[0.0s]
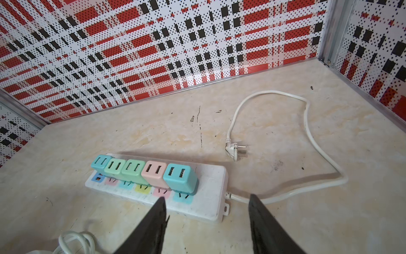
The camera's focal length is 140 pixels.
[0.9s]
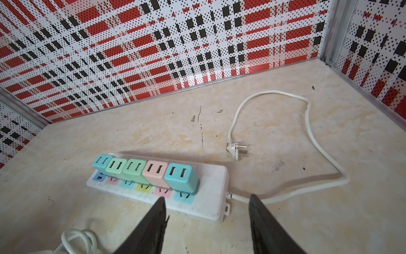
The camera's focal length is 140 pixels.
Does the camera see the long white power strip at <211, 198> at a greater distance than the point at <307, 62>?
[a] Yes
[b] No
b
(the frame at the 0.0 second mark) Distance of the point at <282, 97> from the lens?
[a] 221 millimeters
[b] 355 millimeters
b
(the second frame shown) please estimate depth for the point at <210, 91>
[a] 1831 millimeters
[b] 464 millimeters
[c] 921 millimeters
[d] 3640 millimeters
b
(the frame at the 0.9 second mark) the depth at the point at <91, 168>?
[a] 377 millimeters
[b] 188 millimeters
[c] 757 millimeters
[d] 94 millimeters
a
